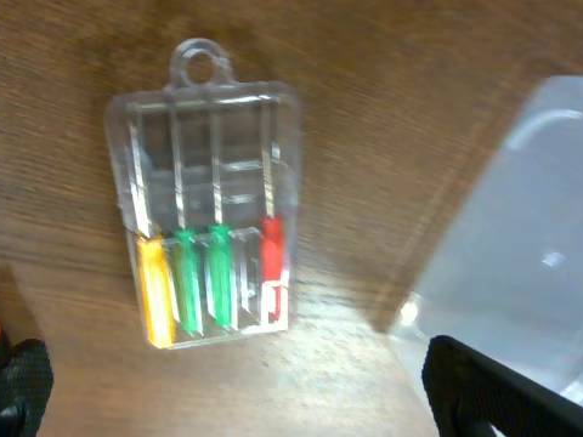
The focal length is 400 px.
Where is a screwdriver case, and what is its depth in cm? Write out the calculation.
Position in the image: (203, 137)
Endpoints: (119, 205), (299, 173)
Size in pixels = √((299 − 119)² + (205 − 173)²) = 183 px
Physical size ≈ 8.2 cm
Depth = focal length × physical size / size in pixels = 400 × 8.2 / 183 = 17.9 cm
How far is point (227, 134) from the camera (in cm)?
16.7
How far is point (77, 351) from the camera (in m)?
0.195
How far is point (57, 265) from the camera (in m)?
0.175
